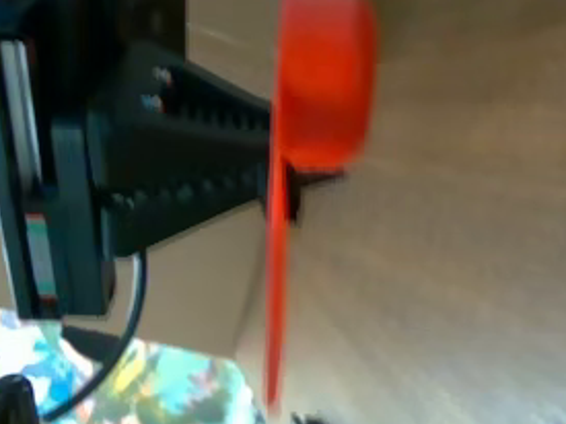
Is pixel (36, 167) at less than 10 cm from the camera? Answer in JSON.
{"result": false}
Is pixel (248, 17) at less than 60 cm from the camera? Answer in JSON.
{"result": false}
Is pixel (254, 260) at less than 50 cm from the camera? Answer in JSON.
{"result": false}
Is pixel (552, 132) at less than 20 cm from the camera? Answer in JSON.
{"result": false}
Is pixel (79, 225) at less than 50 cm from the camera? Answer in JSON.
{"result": true}
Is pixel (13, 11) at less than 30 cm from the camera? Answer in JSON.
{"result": true}
